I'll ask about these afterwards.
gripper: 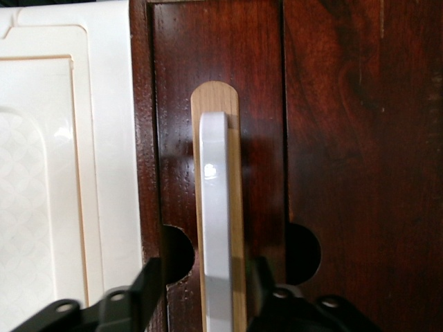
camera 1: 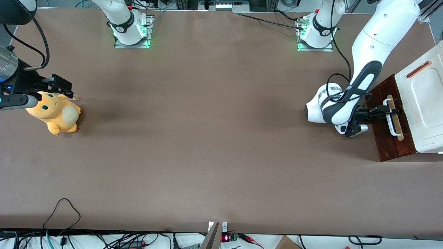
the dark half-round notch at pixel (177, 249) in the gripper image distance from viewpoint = 17.9 centimeters
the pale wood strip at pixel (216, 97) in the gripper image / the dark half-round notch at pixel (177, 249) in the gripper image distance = 10.2 centimeters
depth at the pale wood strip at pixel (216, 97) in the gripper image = 16.3 centimeters
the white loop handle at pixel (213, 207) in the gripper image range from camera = 14.0 centimeters
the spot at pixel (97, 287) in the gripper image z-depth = 18.5 centimeters
